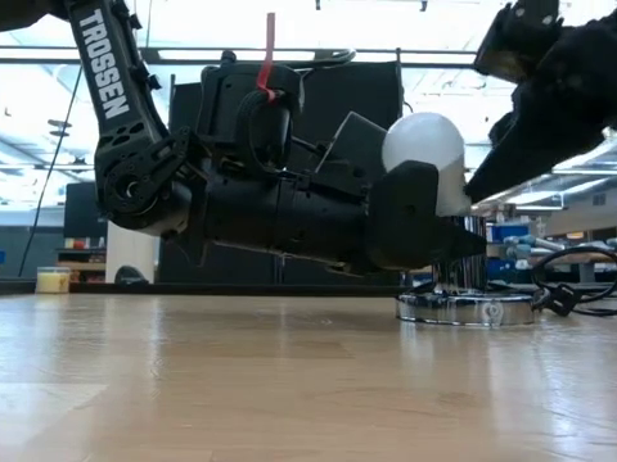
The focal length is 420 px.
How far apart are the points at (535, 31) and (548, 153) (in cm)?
8.3
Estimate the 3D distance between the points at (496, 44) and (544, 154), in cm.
9.1
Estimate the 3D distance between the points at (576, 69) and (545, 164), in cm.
6.6
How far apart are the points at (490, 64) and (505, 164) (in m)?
0.100
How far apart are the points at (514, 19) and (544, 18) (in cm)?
1.9
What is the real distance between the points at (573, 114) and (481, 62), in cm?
10.5
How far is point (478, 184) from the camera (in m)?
0.297
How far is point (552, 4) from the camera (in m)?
0.278
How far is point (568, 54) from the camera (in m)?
0.229
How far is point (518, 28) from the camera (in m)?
0.286
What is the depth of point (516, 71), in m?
0.326
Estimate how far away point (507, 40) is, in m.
0.302
